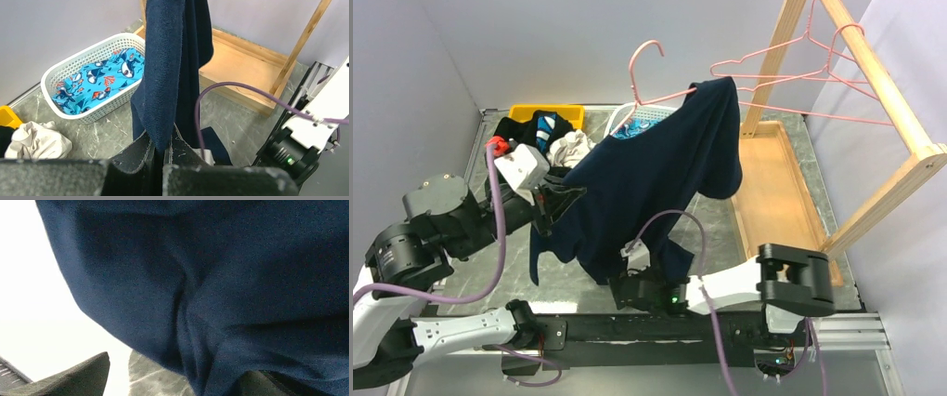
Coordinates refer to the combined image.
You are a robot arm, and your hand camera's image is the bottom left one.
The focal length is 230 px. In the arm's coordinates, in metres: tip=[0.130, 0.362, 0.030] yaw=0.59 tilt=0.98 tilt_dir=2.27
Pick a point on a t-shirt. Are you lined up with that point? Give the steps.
T-shirt: at (222, 280)
Going straight down, the gripper lands at: (175, 358)
Gap right in the picture ≈ 0.033 m
Gap up in the picture ≈ 0.047 m
Picture right, in the arm's axes = (cos(yaw), sin(yaw)) = (cos(0.59), sin(0.59)) = (0.831, 0.556)
Picture up, in the arm's axes = (-sin(yaw), cos(yaw)) = (-0.556, 0.831)
Move = gap right * picture right + gap up * picture up = 0.033 * (0.831, 0.556) + 0.047 * (-0.556, 0.831) = (0.001, 0.057) m
Target = tip + move = (0.130, 0.362) + (0.001, 0.057) = (0.131, 0.419) m
Distance to move = sqrt(0.001^2 + 0.057^2) = 0.057 m
Lined up (within 0.02 m)? 0.057 >= 0.02, so no
